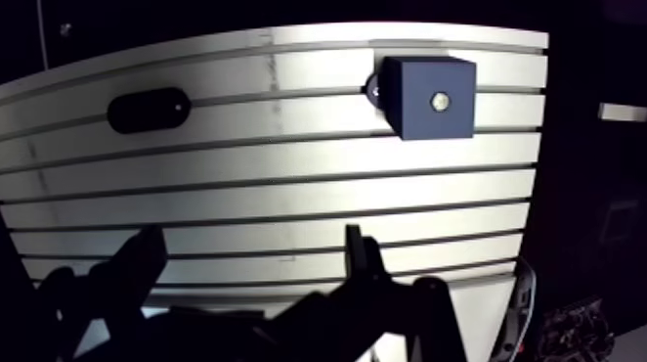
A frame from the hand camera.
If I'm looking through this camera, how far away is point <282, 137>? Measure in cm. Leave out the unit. 41.8
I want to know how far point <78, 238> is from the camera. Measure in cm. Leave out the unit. 45.2
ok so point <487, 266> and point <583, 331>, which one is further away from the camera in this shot point <583, 331>
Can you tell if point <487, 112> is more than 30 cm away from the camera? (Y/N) Y
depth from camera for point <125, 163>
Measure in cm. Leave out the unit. 41.3
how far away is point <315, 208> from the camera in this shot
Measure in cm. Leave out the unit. 44.9
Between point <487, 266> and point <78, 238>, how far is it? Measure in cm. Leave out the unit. 59.8
